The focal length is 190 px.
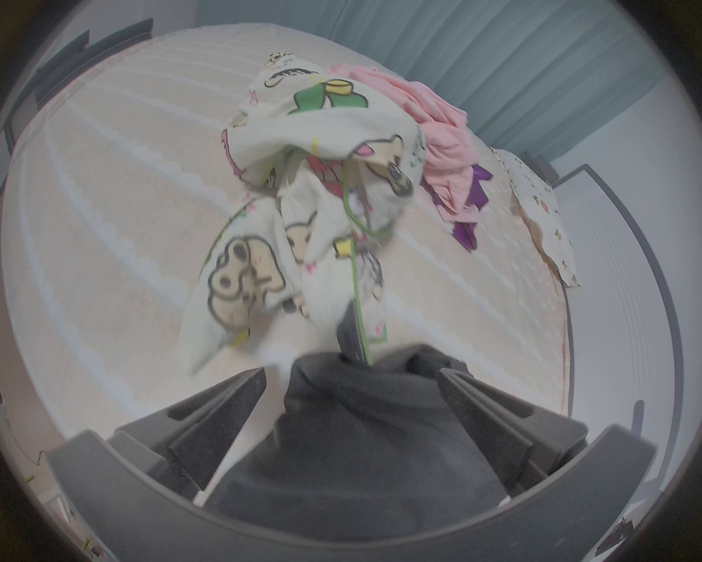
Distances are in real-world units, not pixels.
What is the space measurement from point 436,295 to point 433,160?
17.0 cm

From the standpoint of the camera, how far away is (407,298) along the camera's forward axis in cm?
16.7

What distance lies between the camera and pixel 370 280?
0.12 m

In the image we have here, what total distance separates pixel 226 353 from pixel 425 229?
0.739 ft

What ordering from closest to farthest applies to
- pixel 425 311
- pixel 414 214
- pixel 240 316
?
pixel 240 316 → pixel 425 311 → pixel 414 214

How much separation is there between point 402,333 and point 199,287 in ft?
0.47

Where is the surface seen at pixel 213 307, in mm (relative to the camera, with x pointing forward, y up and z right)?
(67, -11, -55)

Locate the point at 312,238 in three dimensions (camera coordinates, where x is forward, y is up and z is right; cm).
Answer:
(9.7, 2.2, -1.9)

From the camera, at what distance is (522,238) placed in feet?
1.31

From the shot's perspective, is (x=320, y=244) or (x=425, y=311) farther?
(x=425, y=311)

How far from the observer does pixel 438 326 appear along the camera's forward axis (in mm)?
173

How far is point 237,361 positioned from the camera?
10.2cm

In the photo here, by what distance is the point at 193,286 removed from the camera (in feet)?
0.34

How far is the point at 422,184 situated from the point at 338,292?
232 mm

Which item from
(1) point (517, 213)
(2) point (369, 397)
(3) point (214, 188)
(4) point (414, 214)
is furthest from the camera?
(1) point (517, 213)

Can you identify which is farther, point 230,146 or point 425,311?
point 425,311

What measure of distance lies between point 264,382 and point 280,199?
0.348 feet

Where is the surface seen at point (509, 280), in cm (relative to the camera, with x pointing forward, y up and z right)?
(27.5, 0.1, 28.5)

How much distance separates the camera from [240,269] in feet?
0.27

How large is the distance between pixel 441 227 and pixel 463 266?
0.193 feet

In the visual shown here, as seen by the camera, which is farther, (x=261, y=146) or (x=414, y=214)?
(x=414, y=214)

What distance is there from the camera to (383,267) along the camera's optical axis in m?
0.17

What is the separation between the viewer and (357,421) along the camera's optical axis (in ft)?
0.31
